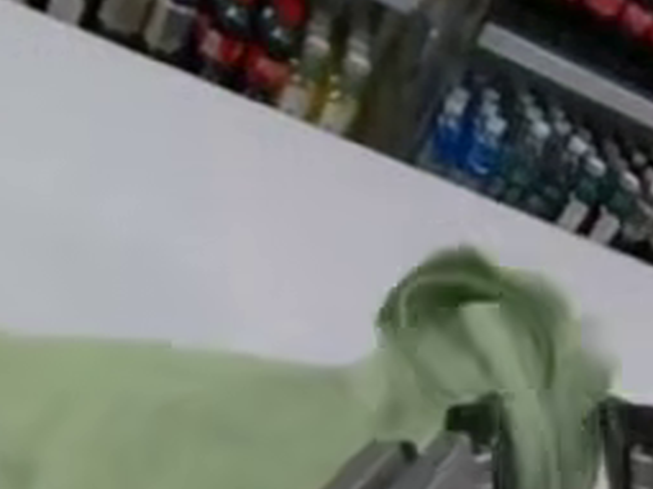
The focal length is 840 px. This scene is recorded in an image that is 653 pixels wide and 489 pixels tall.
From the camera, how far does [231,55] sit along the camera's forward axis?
1.402 m

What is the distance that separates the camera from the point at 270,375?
37.8cm

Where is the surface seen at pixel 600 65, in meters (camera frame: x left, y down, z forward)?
(-0.487, -0.320, 1.434)

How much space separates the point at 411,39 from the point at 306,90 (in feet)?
0.661

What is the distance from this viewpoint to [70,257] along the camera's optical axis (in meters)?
0.398

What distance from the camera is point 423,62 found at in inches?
51.80

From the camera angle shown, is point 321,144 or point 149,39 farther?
point 149,39

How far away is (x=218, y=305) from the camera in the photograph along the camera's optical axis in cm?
40.9

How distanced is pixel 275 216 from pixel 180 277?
8.9 cm

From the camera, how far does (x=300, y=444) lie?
0.354 metres

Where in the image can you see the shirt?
(480,328)

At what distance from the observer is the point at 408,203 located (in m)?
0.562

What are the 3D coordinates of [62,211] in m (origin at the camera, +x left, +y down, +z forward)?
(0.117, -0.016, 0.418)

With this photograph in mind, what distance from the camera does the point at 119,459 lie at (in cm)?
32.3

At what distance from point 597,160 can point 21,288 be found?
1.323m

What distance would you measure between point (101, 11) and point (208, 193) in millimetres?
1001

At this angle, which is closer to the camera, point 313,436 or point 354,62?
point 313,436

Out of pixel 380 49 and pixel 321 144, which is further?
pixel 380 49
